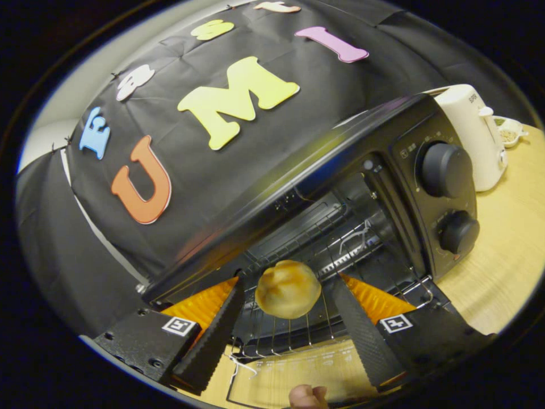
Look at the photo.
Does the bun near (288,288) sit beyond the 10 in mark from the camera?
no
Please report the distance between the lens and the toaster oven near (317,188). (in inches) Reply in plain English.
The depth of the toaster oven near (317,188) is 3.2 in.
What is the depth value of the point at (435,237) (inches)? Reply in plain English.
From the lens, the point at (435,237) is about 3.5 in away.
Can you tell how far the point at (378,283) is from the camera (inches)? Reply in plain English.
From the lens, the point at (378,283) is about 6.3 in away.
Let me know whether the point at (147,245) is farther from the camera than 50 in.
no
